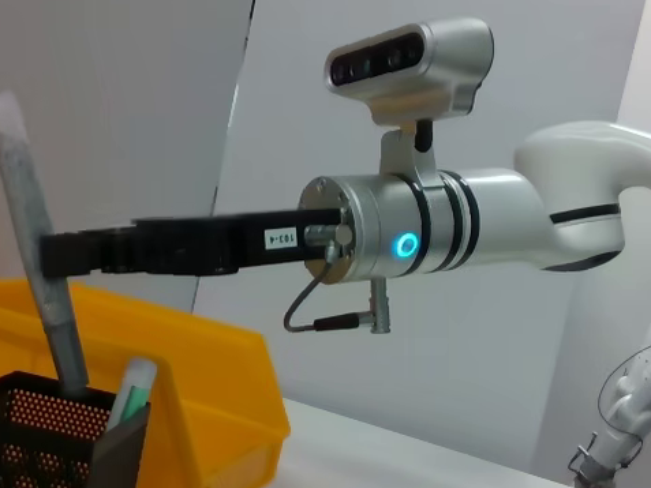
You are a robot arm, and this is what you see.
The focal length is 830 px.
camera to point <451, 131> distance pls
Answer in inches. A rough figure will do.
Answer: 34 in.
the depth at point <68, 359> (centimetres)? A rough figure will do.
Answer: 39 cm.
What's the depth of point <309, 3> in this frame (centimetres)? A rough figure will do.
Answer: 91 cm.
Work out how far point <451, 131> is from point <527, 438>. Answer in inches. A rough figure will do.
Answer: 13 in.
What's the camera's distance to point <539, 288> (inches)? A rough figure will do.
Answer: 34 in.
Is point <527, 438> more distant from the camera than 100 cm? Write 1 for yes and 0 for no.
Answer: 0
